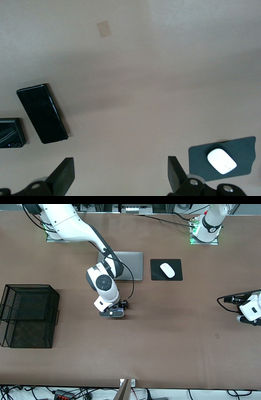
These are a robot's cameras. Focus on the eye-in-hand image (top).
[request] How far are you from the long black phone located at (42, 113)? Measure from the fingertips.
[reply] Roughly 31.2cm.
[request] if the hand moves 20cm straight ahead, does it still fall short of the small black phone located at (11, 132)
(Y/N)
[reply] Y
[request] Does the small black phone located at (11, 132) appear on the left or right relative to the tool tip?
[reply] I'm going with left.
